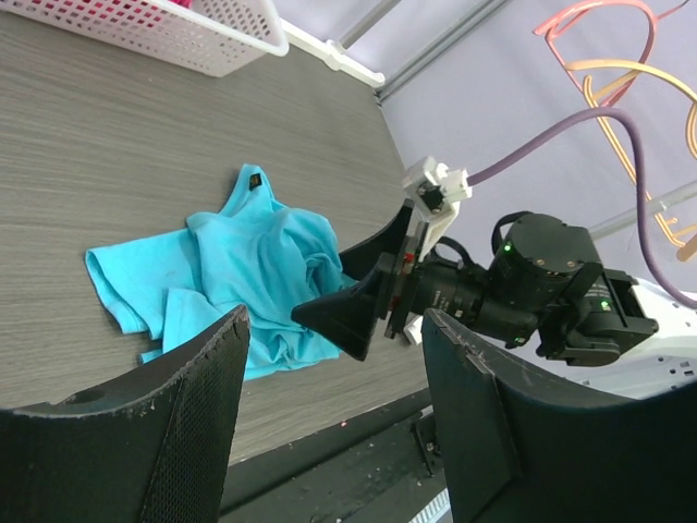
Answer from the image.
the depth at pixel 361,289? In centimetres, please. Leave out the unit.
34.4
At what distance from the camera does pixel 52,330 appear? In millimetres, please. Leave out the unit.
319
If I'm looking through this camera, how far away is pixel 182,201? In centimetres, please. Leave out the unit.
46.2
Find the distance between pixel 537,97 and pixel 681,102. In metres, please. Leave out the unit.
0.246
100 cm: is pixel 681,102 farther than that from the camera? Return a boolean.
False
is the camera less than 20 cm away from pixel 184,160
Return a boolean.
False
